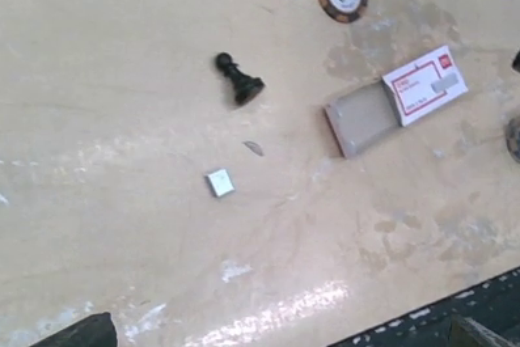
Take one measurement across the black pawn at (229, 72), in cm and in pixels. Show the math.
Real span ≈ 3.4 cm
Edge pixels: (216, 59), (254, 97)
Span in the image = sqrt((254 - 216)^2 + (97 - 59)^2) = 54 px
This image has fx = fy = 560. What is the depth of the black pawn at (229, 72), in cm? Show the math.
Depth = focal length * real span / span in the image = 560 * 3.4 / 54 = 35.3 cm
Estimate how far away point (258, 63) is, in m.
0.360
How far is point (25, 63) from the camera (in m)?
0.297
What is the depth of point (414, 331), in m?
0.416
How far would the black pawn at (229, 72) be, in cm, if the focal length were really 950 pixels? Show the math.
Depth = focal length * real span / span in the image = 950 * 3.4 / 54 = 59.8 cm
